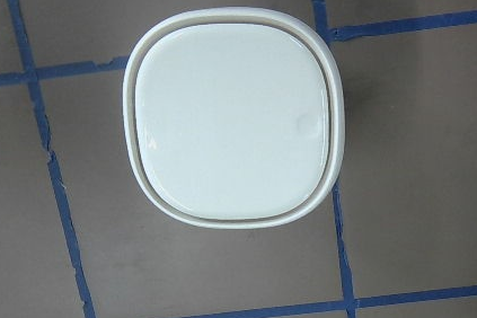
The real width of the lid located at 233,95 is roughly 5.1 in.
